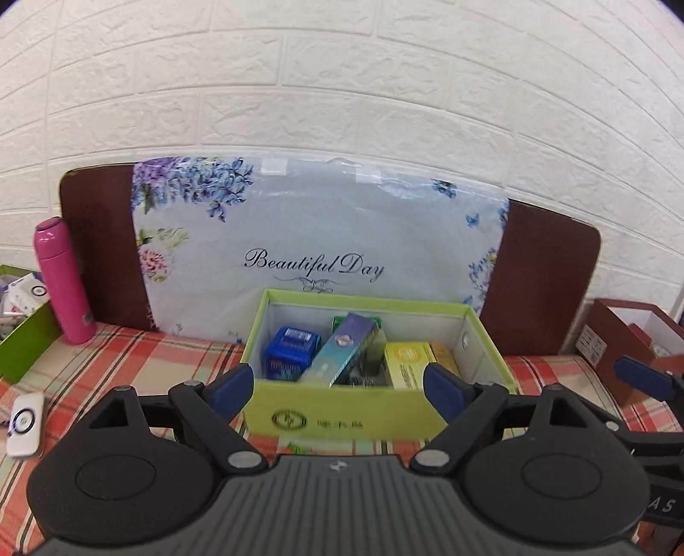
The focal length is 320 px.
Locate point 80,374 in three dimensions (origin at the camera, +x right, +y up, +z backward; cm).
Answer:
(-35.5, -11.6, -32.1)

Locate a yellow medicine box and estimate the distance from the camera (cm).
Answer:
[406, 364], 37.4 cm

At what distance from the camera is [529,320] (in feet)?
1.436

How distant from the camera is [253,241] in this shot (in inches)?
14.61

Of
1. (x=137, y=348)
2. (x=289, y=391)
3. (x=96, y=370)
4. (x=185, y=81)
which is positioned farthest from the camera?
(x=137, y=348)

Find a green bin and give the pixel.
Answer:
(22, 347)

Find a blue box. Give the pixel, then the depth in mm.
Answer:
(291, 351), 355 mm

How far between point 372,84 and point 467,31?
0.492 ft

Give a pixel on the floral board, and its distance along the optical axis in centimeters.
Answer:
(321,248), 37.8 centimeters

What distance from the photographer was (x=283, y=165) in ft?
1.106

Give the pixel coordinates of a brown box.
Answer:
(620, 342)

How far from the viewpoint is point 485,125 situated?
0.329m

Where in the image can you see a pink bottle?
[64, 280]

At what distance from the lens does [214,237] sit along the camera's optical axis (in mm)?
367

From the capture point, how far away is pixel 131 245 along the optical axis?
369 mm

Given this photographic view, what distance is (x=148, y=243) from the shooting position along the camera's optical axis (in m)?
0.364

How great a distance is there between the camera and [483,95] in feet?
1.017

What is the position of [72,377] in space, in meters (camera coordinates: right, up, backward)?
(-0.364, -0.121, -0.311)

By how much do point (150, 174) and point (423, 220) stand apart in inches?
13.52

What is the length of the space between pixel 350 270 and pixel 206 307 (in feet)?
0.674

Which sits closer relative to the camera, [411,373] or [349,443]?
[349,443]

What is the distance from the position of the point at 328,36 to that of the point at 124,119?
11.13 inches

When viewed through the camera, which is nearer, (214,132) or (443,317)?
(214,132)
